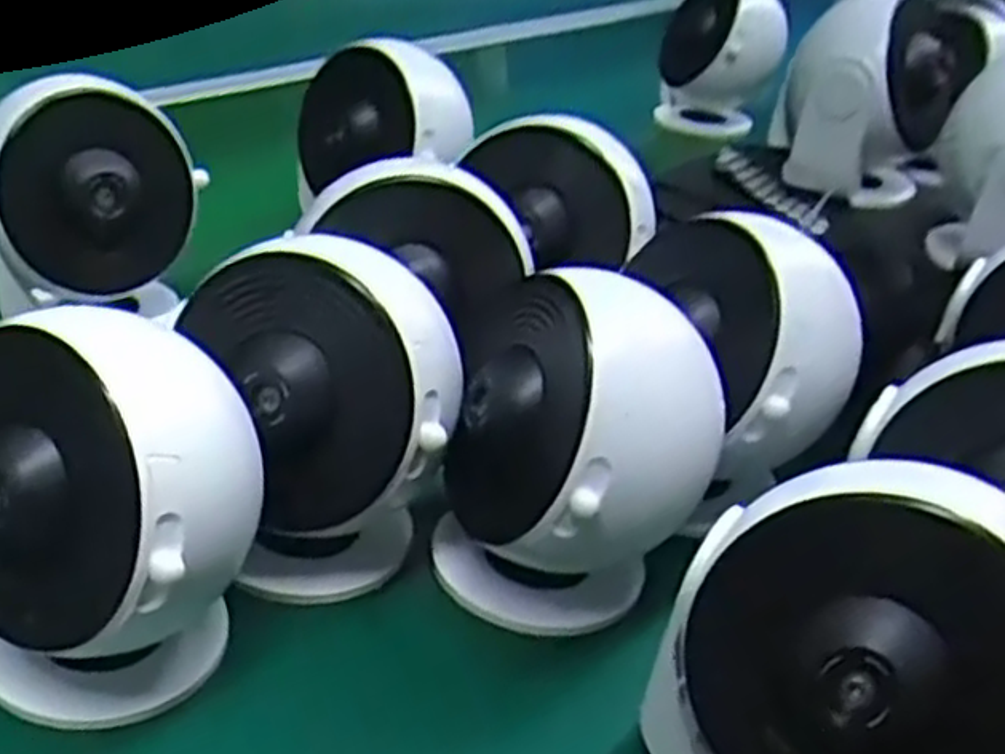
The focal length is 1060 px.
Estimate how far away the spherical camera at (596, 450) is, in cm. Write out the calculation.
Edges: (577, 266), (577, 636)
True span ≈ 13.6 cm
Apparent span = 636 - 266 = 370 px
Distance = focal length · true span / apparent span = 1060 · 13.6 / 370 = 39.0 cm
